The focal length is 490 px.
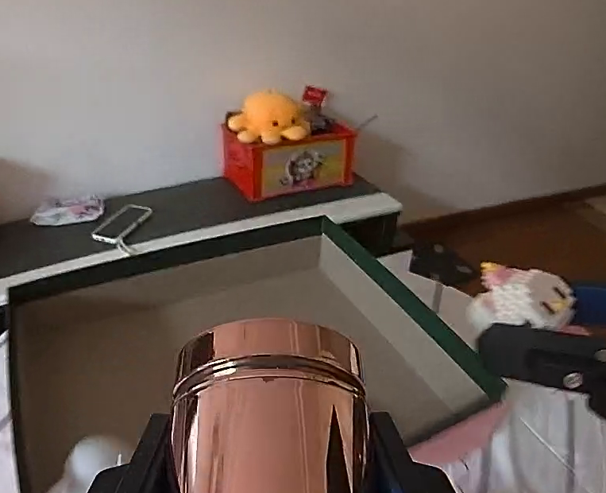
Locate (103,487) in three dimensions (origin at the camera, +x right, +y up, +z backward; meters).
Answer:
(-0.037, -0.045, -0.078)

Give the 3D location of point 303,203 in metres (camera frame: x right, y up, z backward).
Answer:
(0.000, 0.110, -1.261)

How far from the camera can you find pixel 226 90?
1.288 meters

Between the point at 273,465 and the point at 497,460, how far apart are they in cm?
26.5

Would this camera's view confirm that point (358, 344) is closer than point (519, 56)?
Yes

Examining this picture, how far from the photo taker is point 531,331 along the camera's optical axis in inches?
5.82

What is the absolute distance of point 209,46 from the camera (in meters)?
1.204

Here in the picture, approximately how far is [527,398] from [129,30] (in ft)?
3.792

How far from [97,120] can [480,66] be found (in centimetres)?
137.4

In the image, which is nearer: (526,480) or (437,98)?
(526,480)

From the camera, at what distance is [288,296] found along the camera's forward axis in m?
0.414

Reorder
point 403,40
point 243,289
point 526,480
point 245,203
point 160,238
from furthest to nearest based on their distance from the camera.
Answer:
point 403,40, point 245,203, point 160,238, point 243,289, point 526,480

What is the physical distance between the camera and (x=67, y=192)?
3.881 feet

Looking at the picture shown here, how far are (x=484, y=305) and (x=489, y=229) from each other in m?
2.107

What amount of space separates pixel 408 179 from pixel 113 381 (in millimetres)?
1608

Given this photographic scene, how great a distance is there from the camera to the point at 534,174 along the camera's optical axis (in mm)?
2208

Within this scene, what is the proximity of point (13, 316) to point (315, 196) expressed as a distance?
1.047 metres

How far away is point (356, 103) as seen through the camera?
1.521 m

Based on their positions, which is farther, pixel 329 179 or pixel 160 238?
pixel 329 179

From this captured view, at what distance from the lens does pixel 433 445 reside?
0.819 ft

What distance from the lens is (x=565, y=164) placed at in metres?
2.312

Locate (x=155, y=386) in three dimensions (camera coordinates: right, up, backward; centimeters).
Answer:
(-10.2, -9.6, -31.7)

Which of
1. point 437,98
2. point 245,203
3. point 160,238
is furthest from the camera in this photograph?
point 437,98
